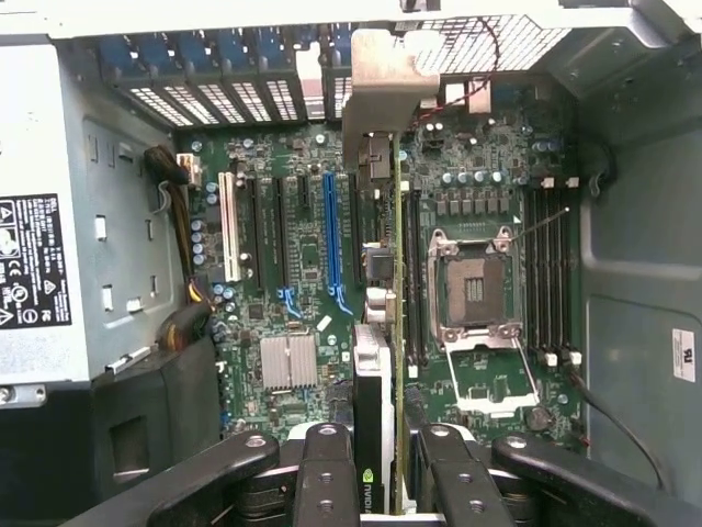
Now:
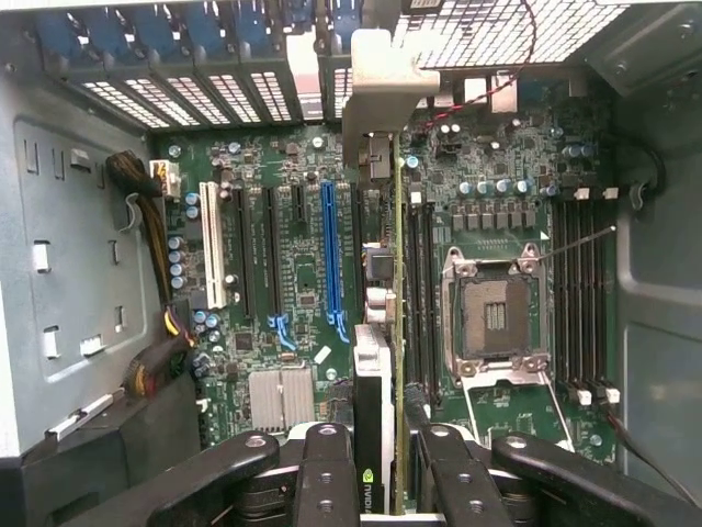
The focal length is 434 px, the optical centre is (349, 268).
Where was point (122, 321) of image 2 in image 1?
[155, 288]
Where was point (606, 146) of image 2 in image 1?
[569, 142]
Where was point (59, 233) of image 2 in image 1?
[112, 210]
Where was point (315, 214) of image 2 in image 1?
[318, 201]
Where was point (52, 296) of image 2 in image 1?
[107, 261]
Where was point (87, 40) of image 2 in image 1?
[136, 55]
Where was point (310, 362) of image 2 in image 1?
[314, 330]
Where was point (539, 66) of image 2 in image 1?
[508, 73]
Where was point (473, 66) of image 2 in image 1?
[452, 73]
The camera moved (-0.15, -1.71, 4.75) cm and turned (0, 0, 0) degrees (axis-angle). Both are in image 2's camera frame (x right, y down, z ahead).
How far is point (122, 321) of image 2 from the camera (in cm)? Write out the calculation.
In image 1: (155, 288)
Lens distortion: small
Without the rotation = (155, 288) rotated by (0, 0, 0) degrees = (155, 288)
Disparity in x = 155 - 122 = 33 px
Pixels from centre = 155 - 349 = -194 px
Depth = (focal length * move right - pixels from centre * move ahead) / disparity = (434 * (-0.15) - (-194) * 4.75) / 33 = (-65.1 - (-921.5)) / 33 = 856.4 / 33 = 26.0 cm
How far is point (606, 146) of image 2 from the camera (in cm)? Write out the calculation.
In image 1: (569, 142)
Lens distortion: small
Without the rotation = (569, 142) rotated by (0, 0, 0) degrees = (569, 142)
Disparity in x = 569 - 606 = -37 px
Pixels from centre = 569 - 349 = 220 px
Depth = (focal length * move right - pixels from centre * move ahead) / disparity = (434 * (-0.15) - 220 * 4.75) / (-37) = (-65.1 - 1045) / (-37) = -1110.1 / (-37) = 30.0 cm
